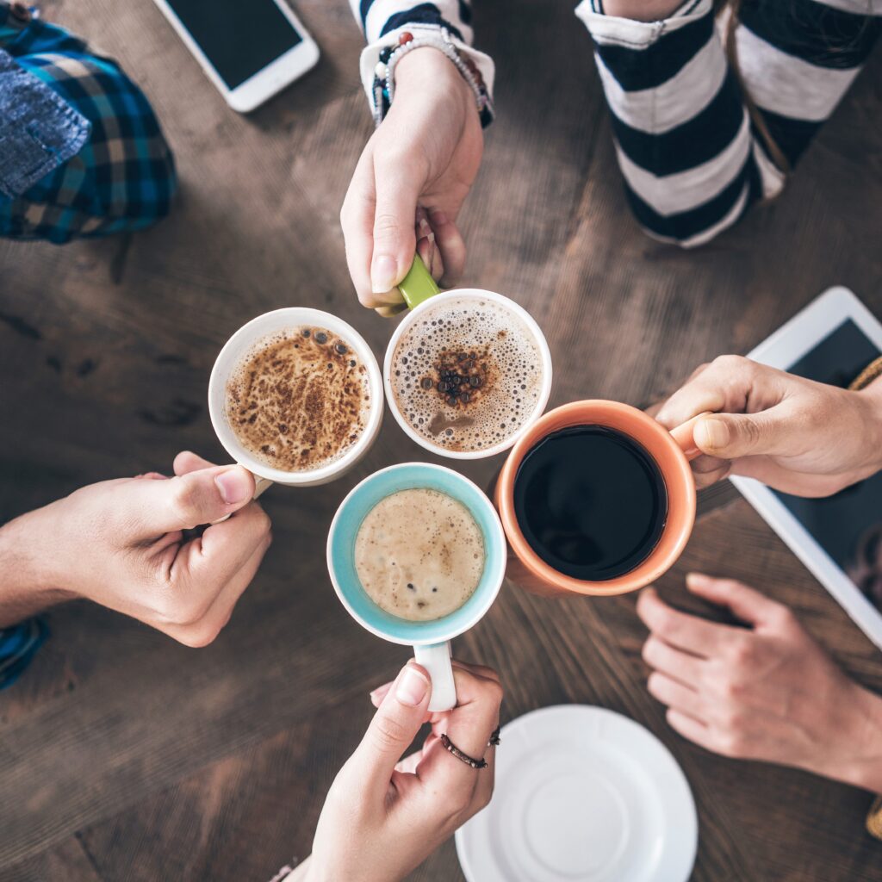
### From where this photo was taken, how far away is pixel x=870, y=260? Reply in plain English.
57.2cm from the camera.

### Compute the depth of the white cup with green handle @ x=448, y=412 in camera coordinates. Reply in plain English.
About 44.9cm from the camera.

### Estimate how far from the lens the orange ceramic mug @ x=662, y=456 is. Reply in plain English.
41.9cm from the camera.

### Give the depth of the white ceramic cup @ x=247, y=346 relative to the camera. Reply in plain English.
I'd say 44.6cm.

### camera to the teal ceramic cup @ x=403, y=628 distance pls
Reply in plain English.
Depth: 42.7cm.

